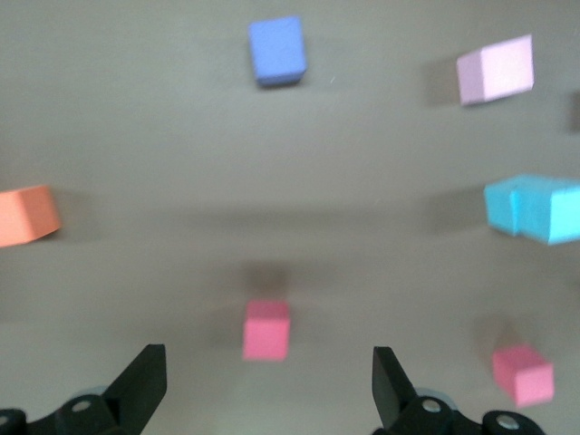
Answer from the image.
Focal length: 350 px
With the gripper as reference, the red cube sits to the left.
